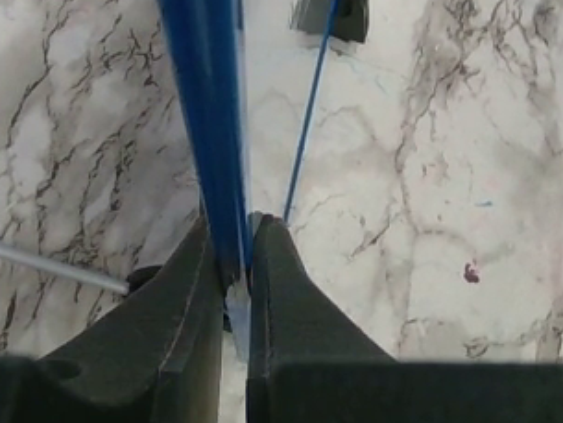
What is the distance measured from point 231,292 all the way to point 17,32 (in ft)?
0.630

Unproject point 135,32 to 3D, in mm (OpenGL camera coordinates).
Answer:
(-61, 75, -297)

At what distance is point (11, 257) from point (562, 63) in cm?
30.2

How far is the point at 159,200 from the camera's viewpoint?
0.287m

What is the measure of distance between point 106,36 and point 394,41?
0.463 ft

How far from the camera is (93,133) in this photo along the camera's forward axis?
28.2cm

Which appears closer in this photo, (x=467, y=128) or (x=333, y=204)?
(x=333, y=204)

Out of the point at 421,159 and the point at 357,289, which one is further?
the point at 421,159

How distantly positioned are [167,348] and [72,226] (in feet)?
0.654

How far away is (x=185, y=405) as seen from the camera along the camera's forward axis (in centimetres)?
7.4

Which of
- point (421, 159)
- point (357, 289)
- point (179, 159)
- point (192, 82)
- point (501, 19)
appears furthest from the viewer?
point (501, 19)

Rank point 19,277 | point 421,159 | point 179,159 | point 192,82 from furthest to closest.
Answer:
point 421,159
point 179,159
point 19,277
point 192,82

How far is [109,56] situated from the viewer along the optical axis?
11.43 inches

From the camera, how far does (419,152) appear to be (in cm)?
34.3

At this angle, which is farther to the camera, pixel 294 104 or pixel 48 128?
pixel 294 104

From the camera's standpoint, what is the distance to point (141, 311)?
0.095 meters

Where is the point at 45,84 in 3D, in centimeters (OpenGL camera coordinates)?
(-9.2, 5.0, -27.7)

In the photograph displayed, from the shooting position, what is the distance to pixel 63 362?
78 millimetres

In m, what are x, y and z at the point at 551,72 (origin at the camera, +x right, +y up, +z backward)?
(0.147, 0.076, -0.390)

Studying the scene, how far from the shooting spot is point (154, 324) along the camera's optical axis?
0.091m

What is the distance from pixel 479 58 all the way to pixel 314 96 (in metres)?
0.103

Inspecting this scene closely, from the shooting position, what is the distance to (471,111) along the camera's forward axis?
14.22 inches

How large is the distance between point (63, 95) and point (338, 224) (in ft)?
0.417
